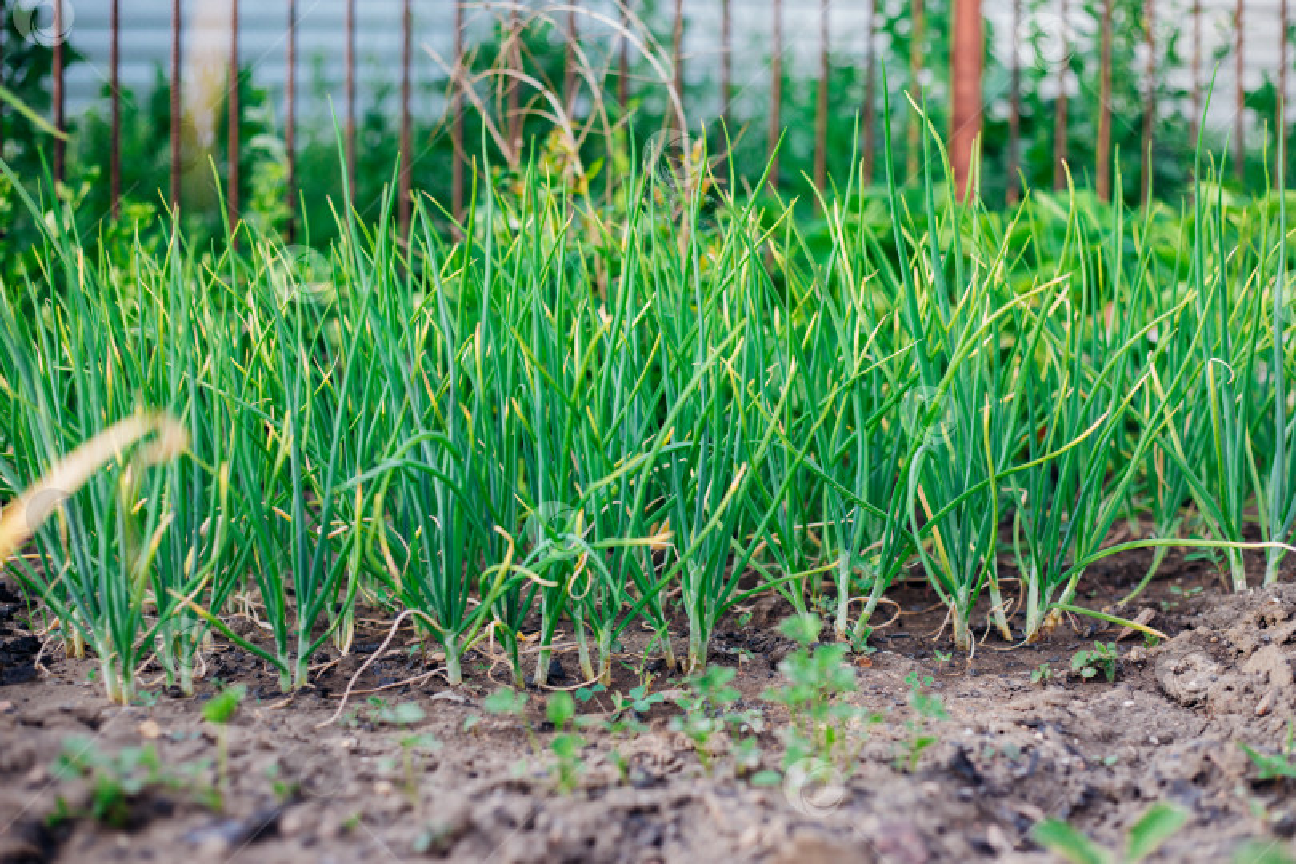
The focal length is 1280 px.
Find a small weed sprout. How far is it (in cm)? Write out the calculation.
Location: (116, 781)
Endpoints: (53, 775), (218, 796)
Span in pixels = sqrt((218 - 53)^2 + (796 - 775)^2) = 166 px
Actual span ≈ 8.0 cm
Distance = focal length * actual span / span in pixels = 1280 * 8.0 / 166 = 61.7 cm
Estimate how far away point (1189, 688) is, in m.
0.822
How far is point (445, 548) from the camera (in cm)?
81.0
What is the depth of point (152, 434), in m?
0.779
